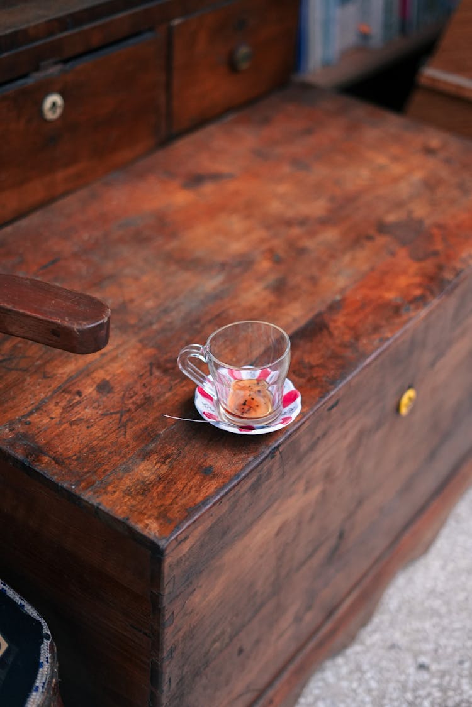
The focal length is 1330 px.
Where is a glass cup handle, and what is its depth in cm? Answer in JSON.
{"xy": [192, 367], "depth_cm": 122.4}
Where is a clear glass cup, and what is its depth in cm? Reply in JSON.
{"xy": [243, 371], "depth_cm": 120.2}
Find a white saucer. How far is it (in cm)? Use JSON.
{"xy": [277, 424], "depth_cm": 119.5}
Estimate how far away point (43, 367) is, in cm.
126.1
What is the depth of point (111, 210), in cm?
150.0
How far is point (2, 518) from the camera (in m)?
1.243
